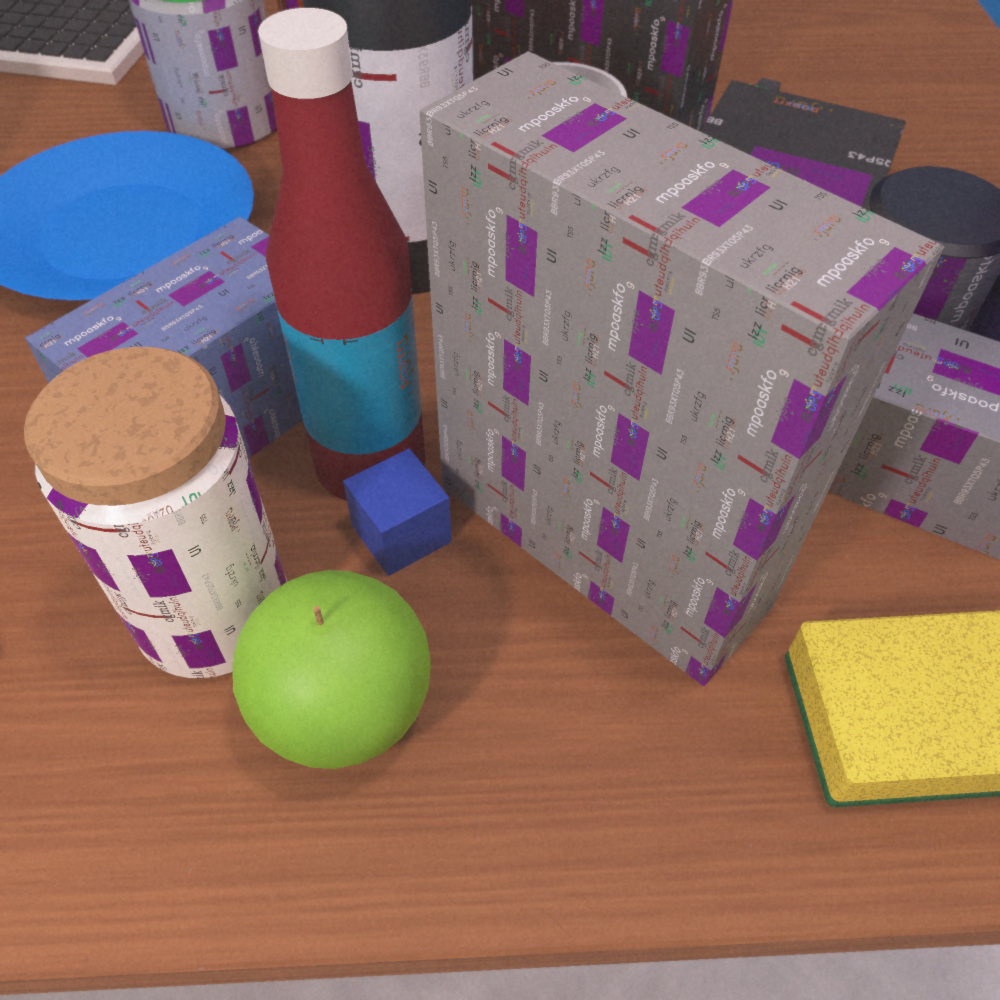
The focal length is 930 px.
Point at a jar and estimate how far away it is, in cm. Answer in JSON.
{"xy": [157, 501], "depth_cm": 32.4}
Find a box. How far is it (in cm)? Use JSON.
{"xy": [648, 347], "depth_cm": 31.1}
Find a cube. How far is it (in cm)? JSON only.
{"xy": [399, 511], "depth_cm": 43.5}
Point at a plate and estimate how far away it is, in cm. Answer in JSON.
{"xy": [112, 209], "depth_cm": 62.8}
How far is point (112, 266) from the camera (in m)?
0.59
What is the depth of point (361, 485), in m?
0.44
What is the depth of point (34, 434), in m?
0.32
